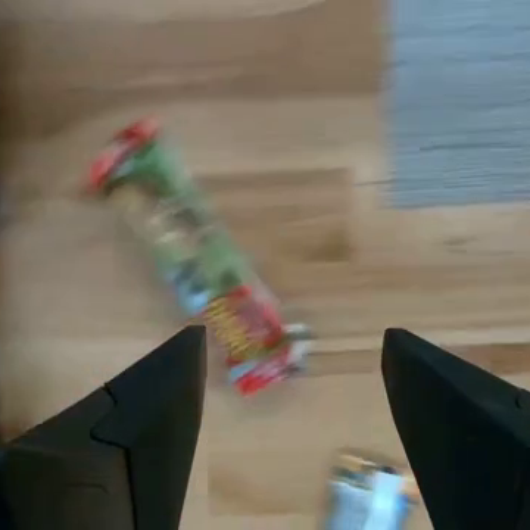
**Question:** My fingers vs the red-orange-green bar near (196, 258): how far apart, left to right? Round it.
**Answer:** left: 4 centimeters

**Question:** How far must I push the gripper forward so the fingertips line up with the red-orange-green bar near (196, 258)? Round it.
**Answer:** about 12 centimeters

